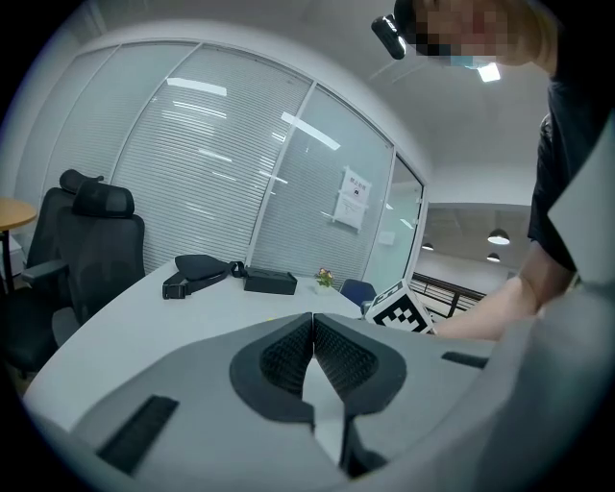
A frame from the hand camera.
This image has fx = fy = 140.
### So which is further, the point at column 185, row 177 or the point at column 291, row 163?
I'd go with the point at column 291, row 163.

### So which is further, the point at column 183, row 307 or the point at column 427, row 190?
I'd go with the point at column 427, row 190.

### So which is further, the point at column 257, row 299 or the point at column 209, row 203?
I'd go with the point at column 209, row 203.

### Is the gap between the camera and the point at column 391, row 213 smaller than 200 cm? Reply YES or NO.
YES.

